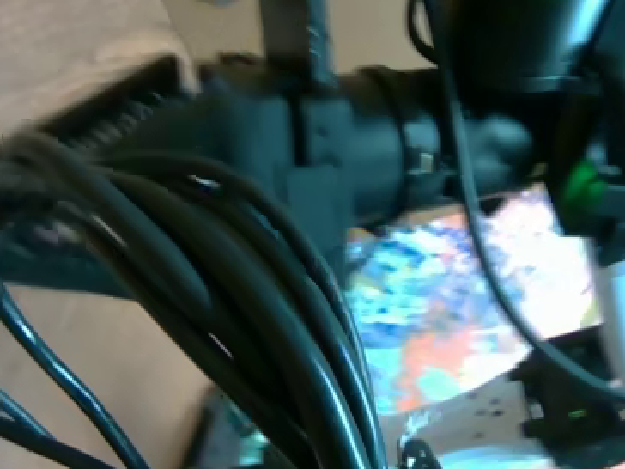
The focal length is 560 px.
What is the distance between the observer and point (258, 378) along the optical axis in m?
0.08

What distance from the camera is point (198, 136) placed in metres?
0.15

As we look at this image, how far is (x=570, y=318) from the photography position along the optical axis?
106.3 centimetres

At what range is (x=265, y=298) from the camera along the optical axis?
77 mm

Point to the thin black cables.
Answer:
[234,299]

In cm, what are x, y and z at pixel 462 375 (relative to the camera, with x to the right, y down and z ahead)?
(32.9, 30.8, 117.6)

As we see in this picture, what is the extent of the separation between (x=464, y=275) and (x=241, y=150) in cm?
96.1

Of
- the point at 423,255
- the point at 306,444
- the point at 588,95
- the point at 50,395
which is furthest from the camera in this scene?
the point at 423,255

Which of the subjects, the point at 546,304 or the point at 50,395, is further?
the point at 546,304

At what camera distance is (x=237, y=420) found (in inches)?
26.03

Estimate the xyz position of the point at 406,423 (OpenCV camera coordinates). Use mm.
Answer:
(77, 154, 441)

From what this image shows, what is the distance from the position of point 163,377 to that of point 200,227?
0.56m

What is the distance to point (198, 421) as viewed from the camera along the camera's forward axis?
63.6 cm

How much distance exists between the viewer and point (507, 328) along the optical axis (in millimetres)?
1102

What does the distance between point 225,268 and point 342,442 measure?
2.8 centimetres

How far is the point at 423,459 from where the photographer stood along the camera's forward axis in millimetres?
78

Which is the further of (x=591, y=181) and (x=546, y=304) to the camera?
(x=546, y=304)

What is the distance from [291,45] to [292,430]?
0.446 feet
